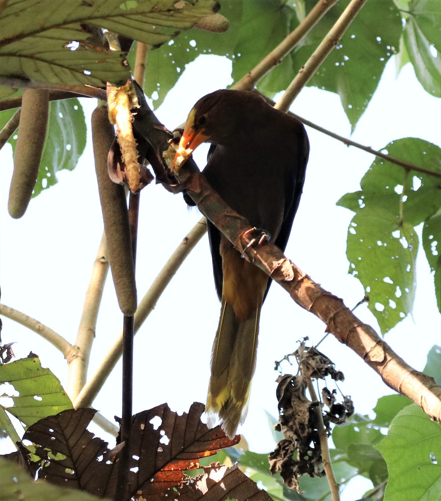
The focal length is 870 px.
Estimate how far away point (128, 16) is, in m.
0.76
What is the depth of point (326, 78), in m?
1.41
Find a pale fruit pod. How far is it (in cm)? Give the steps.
Pixel: (114, 214)
Endpoints: (97, 107), (130, 315)
Span in pixels = sqrt((130 - 97)**2 + (315 - 107)**2) = 211 px
Physical span ~ 20.3 cm
Depth = focal length * physical span / span in pixels = 870 * 20.3 / 211 = 83.7 cm
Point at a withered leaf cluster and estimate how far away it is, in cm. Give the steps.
Pixel: (305, 417)
Endpoints: (291, 488), (318, 351)
Span in pixels = sqrt((318 - 291)**2 + (488 - 351)**2) = 140 px
Physical span ~ 16.3 cm
Depth = focal length * physical span / span in pixels = 870 * 16.3 / 140 = 101.3 cm
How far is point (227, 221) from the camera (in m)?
0.83
